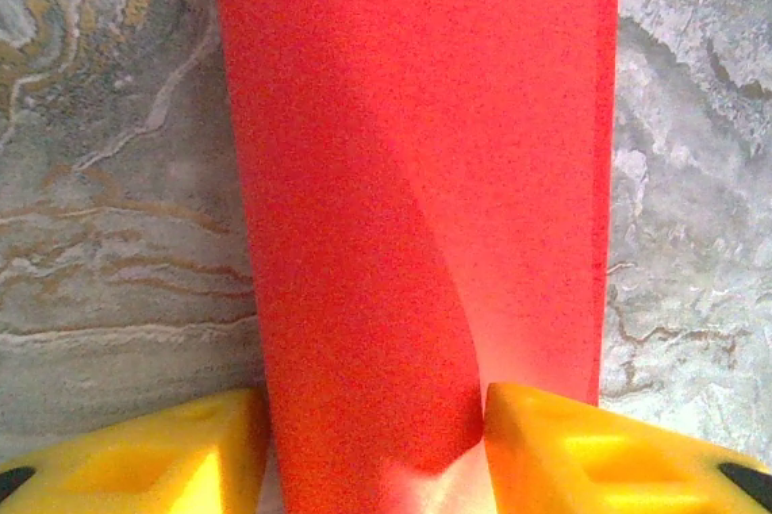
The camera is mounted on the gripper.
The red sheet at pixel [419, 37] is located 0.064 meters from the end effector's fingertips.
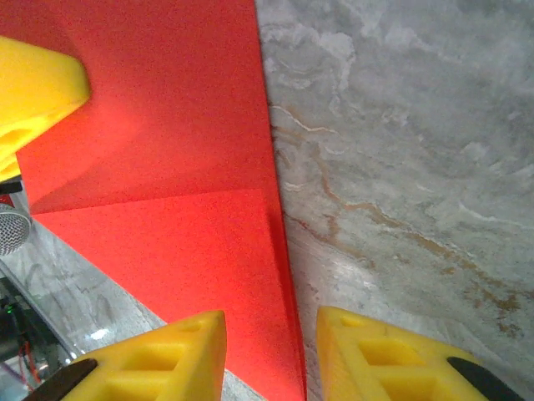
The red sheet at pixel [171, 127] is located 0.087 meters from the end effector's fingertips.
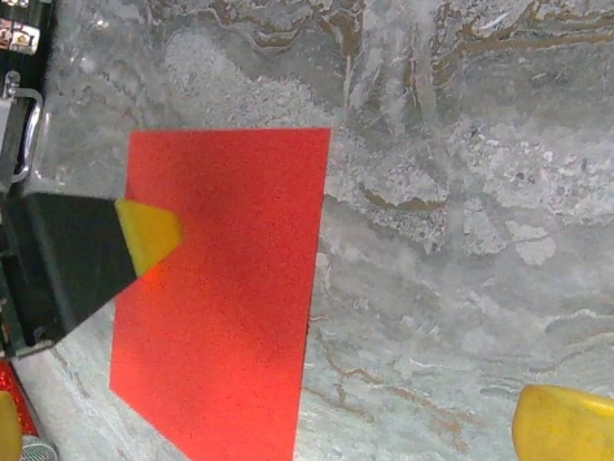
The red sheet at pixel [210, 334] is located 0.200 meters from the end effector's fingertips.
